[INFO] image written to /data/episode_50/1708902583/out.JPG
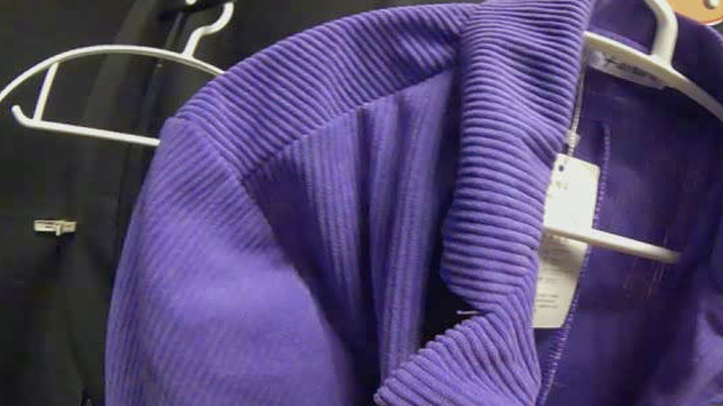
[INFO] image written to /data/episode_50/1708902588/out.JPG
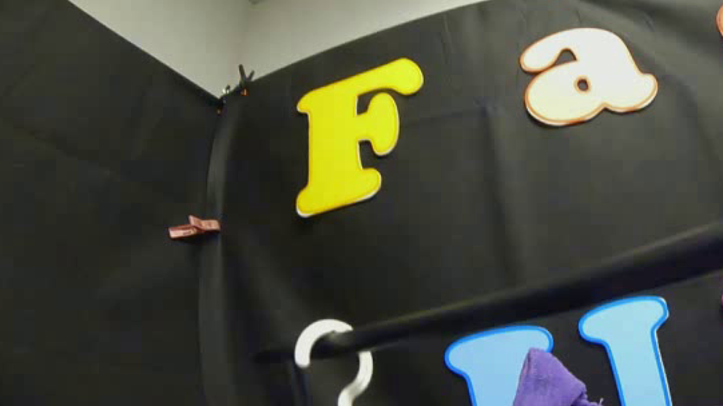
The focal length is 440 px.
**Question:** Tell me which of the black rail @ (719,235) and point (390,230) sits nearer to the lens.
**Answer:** The black rail @ (719,235)

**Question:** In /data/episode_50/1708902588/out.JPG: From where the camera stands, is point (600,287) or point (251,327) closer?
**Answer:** Point (600,287)

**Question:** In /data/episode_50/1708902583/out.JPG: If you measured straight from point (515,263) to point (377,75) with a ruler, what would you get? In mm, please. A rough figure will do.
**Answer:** 90 mm

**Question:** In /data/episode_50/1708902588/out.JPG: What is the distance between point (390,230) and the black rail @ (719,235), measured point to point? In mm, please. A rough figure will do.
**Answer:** 621 mm

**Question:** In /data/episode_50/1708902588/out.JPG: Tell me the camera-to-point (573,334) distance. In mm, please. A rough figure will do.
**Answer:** 460 mm

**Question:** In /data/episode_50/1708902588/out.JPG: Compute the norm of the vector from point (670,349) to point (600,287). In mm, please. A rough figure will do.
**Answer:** 417 mm

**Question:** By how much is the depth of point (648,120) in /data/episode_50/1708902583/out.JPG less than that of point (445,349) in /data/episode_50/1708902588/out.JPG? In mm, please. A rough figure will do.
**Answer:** 364 mm

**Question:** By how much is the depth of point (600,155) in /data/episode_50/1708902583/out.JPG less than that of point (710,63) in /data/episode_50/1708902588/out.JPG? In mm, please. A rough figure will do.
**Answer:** 351 mm

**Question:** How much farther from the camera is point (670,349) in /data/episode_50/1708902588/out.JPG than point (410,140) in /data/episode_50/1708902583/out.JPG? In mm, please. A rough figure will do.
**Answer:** 253 mm

